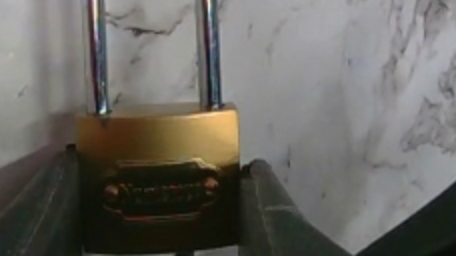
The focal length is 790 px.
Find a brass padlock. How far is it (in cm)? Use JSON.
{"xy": [159, 163], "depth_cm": 14.0}
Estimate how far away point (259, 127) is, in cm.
21.0
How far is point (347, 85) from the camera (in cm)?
25.1
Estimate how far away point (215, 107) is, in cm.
14.4
